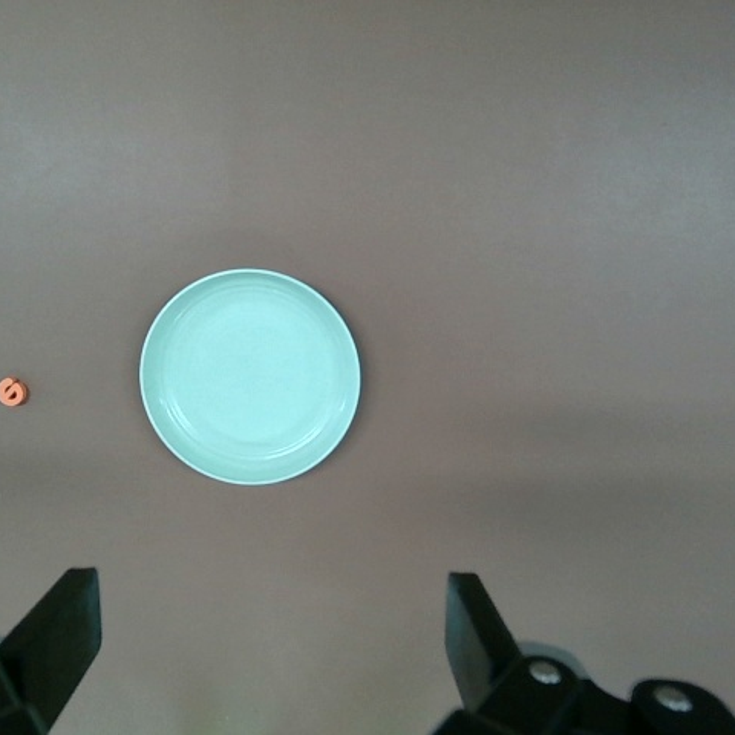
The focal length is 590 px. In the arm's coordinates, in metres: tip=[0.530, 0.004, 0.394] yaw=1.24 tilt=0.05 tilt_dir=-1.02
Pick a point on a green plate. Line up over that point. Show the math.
Green plate: pixel (250, 375)
Going straight down, the gripper lands at: (315, 369)
Error right in the picture ~ -0.060 m
Error up in the picture ~ -0.006 m
Picture right, in the arm's axes = (cos(yaw), sin(yaw)) = (cos(1.24), sin(1.24)) = (0.325, 0.946)
Picture up, in the arm's axes = (-sin(yaw), cos(yaw)) = (-0.946, 0.325)
Move = error right * picture right + error up * picture up = -0.060 * (0.325, 0.946) + (-0.006) * (-0.946, 0.325) = (-0.014, -0.059) m
Target = tip + move = (0.530, 0.004) + (-0.014, -0.059) = (0.516, -0.055) m
Length of the move = sqrt((-0.014)**2 + (-0.059)**2) = 0.061 m
Lined up to begin with (within 0.02 m)? 0.061 >= 0.02, so no
